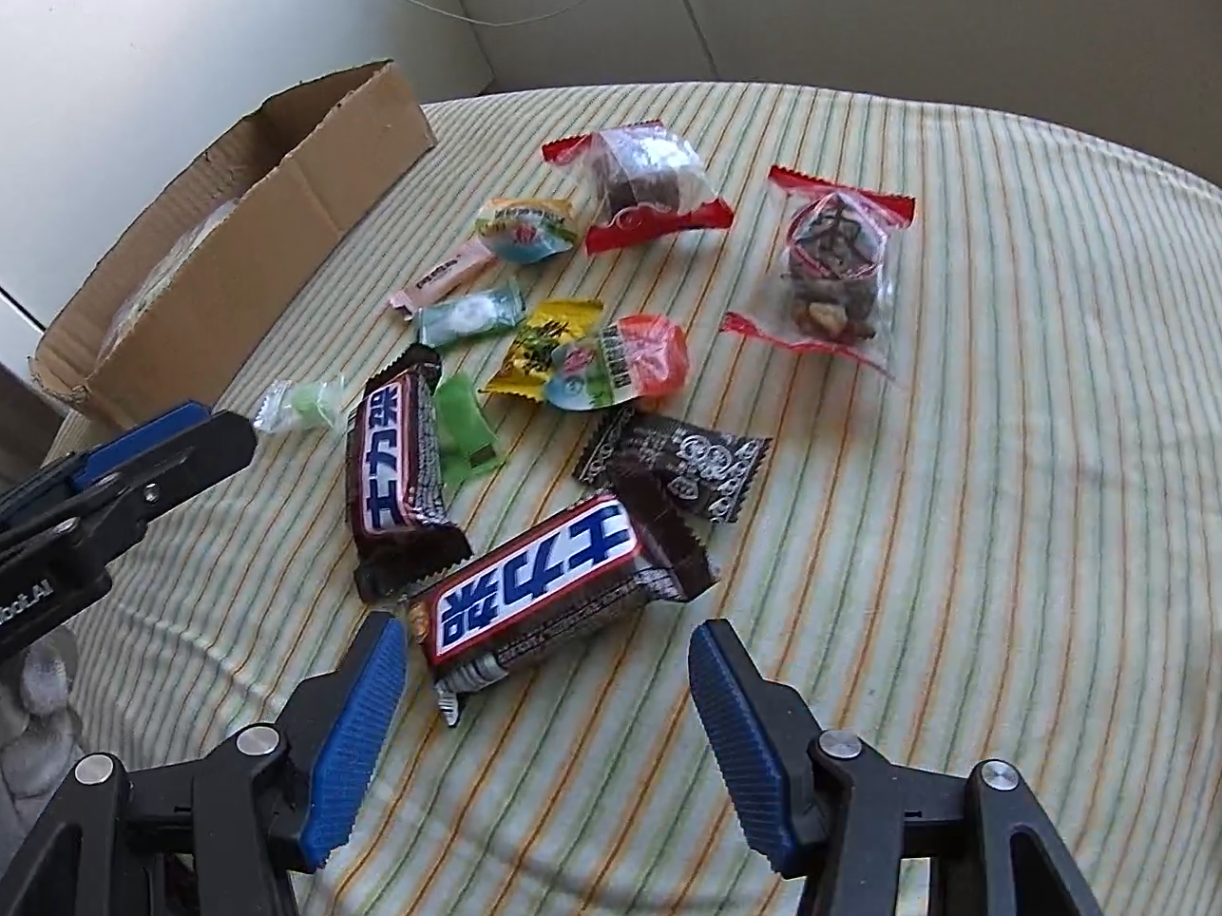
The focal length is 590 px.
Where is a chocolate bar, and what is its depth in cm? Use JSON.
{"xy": [620, 549], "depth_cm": 13.1}
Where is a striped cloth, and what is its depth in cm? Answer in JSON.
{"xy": [1031, 549], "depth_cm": 11.1}
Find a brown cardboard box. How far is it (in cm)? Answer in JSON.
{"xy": [308, 163], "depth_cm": 24.1}
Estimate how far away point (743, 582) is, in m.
0.137
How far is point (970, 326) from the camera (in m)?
0.147
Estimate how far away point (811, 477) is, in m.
0.145
